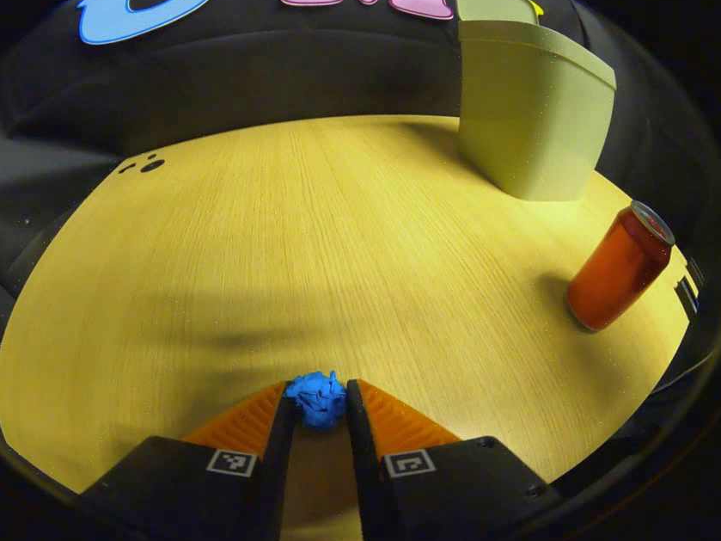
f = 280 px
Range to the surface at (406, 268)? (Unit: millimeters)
226 millimeters.
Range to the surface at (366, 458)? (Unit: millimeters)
68 millimeters.
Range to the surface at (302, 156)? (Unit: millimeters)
373 millimeters.
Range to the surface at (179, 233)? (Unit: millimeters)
248 millimeters.
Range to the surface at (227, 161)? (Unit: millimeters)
372 millimeters.
